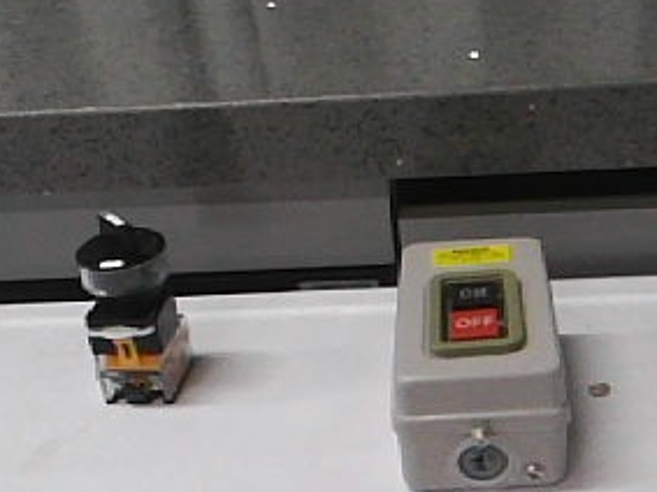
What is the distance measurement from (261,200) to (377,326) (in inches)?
3.12

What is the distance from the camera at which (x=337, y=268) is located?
535 mm

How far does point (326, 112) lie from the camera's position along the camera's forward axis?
486mm

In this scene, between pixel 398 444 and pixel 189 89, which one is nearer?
pixel 398 444

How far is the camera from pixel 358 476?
403mm

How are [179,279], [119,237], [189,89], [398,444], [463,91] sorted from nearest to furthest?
[398,444], [119,237], [463,91], [189,89], [179,279]

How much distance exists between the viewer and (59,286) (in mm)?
551

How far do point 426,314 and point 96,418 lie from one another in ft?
0.47

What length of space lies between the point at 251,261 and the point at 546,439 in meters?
0.21

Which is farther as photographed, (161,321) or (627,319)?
(627,319)

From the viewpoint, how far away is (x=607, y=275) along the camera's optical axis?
512mm

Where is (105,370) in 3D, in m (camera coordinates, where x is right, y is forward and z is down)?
(-0.087, 0.454, 0.049)

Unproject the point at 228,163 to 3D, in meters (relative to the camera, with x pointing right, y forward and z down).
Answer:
(-0.043, 0.502, -0.036)

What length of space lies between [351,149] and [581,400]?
0.15 m

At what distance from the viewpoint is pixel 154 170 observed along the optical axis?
1.665 feet

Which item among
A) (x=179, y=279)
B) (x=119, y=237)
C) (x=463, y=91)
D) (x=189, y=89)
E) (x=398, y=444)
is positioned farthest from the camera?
(x=179, y=279)

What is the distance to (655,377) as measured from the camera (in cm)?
43.6

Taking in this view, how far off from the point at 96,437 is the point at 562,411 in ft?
0.60

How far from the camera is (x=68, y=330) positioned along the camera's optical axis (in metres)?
0.52

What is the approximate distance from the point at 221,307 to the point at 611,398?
0.614ft

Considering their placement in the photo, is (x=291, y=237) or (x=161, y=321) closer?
(x=161, y=321)

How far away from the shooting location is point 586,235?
20.01 inches

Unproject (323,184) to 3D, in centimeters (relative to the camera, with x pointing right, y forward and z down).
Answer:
(-0.2, 51.0, -2.7)
